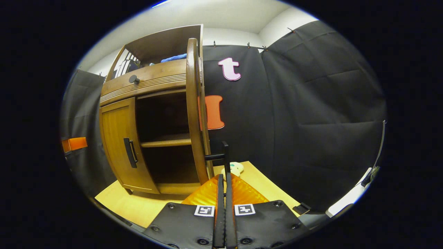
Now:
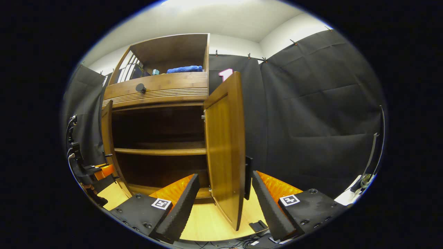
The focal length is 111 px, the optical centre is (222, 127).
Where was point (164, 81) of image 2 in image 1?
[157, 70]
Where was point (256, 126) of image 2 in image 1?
[262, 115]
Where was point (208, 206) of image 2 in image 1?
hidden
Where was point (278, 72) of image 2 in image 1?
[279, 59]
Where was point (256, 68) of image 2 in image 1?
[257, 57]
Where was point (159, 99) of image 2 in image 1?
[152, 88]
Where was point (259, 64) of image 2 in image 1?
[260, 52]
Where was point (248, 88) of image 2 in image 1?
[250, 76]
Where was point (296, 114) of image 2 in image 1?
[303, 100]
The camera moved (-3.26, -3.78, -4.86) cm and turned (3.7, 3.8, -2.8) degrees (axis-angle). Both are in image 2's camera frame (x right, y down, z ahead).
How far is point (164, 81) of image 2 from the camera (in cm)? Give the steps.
Match in image 1: (157, 70)
Lens distortion: too large to triangulate
Depth by eye ~ 40.5 cm
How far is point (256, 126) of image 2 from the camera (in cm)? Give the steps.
Match in image 1: (262, 115)
Lens distortion: small
Without the rotation = (262, 115) rotated by (-3.7, -3.8, 2.8) degrees = (254, 124)
Disparity in x = 254 - 256 = -2 px, too small to triangulate
Depth by eye ~ 114.4 cm
